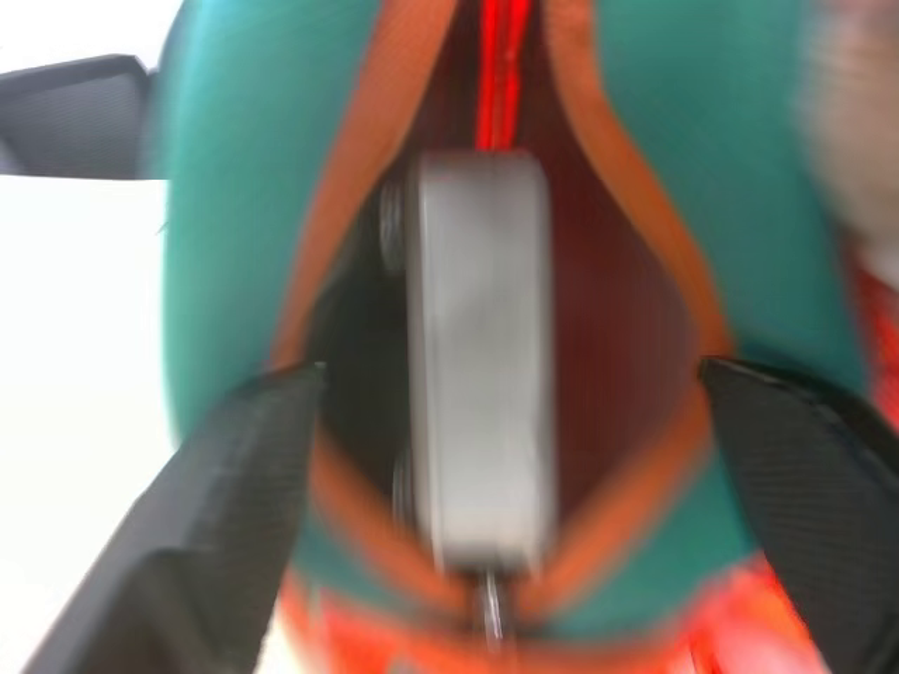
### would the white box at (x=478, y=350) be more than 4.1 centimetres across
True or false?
False

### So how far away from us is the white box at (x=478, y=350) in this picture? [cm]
9.5

